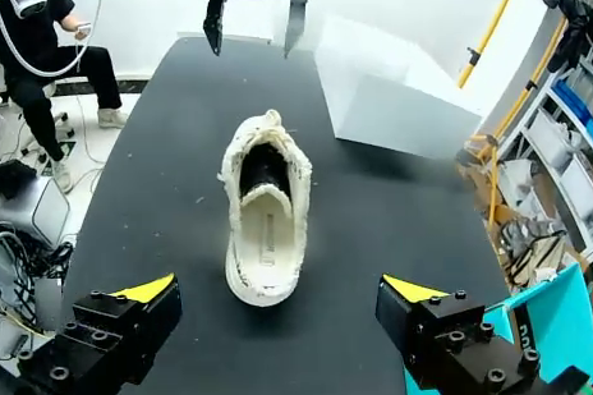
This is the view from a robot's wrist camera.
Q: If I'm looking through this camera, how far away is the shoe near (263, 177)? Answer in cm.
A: About 28.6 cm
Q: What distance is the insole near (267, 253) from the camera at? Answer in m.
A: About 0.281 m
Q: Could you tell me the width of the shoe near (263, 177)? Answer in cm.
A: About 7.5 cm
